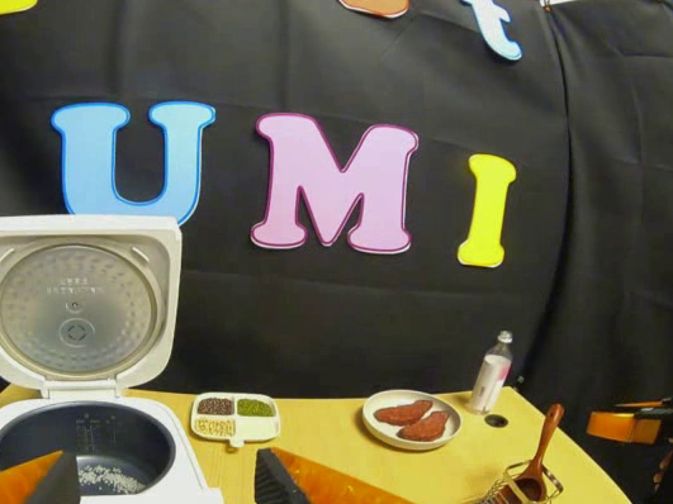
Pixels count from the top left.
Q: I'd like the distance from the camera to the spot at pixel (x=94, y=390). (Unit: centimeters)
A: ~41.2 centimeters
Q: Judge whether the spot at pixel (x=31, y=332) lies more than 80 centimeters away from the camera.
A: no
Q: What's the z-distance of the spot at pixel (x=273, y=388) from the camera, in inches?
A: ~34.0 inches
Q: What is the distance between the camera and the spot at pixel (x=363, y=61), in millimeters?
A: ~810 millimeters
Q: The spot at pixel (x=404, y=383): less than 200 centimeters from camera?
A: yes
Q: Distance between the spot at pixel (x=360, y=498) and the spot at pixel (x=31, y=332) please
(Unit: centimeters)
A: ~43.0 centimeters
